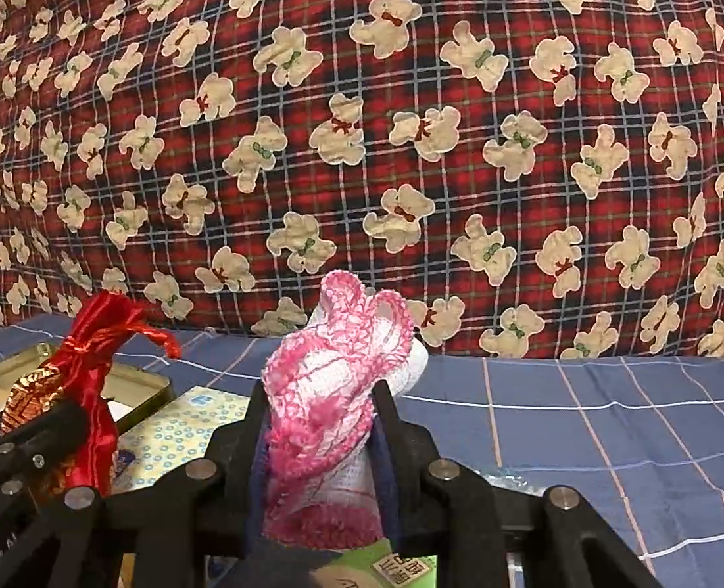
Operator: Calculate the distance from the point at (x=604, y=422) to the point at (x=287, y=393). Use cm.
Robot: 32.3 centimetres or so.
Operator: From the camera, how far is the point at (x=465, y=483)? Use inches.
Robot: About 3.0 inches from the camera.
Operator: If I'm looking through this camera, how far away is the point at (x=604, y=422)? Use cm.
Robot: Around 30.2 centimetres.
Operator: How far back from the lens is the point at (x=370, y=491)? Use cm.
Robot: Somewhere near 10.4 centimetres.
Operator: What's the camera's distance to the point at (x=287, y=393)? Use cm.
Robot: About 10.3 centimetres.
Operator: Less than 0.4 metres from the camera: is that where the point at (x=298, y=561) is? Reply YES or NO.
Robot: YES
